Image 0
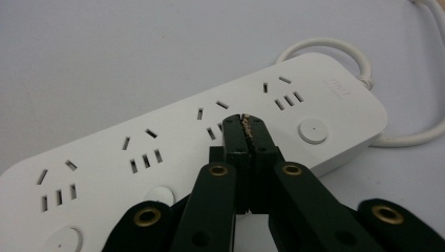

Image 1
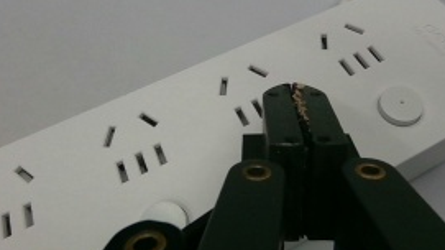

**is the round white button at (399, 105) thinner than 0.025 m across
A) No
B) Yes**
B) Yes

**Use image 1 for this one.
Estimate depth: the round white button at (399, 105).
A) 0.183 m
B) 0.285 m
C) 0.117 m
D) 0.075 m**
C) 0.117 m

